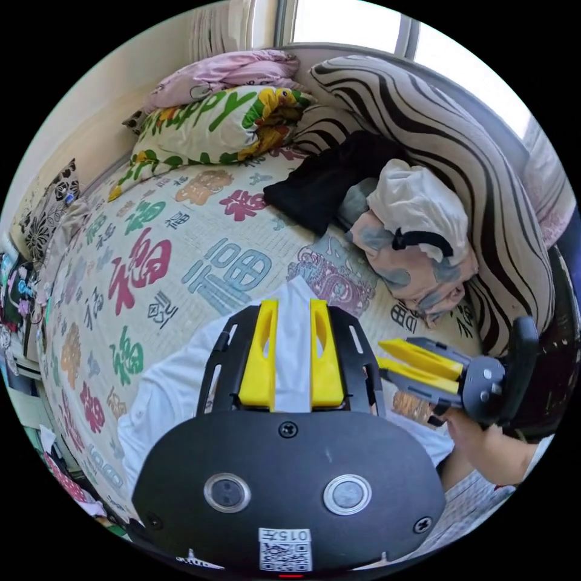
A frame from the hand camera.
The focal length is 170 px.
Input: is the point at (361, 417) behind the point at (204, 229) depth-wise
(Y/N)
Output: N
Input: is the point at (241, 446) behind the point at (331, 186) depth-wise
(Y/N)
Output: N
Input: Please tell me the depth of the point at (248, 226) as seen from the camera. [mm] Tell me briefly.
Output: About 417 mm.
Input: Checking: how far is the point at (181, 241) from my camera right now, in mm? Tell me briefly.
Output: Close to 389 mm.
